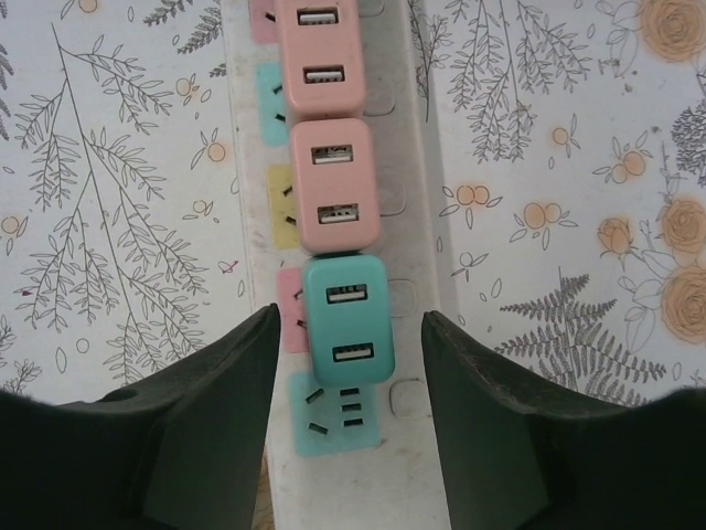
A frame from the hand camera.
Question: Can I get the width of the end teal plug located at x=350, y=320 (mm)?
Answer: 26

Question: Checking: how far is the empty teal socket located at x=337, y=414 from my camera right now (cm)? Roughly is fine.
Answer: 18

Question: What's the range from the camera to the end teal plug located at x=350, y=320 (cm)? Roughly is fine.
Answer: 13

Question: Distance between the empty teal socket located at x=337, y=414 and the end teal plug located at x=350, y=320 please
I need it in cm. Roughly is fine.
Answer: 6

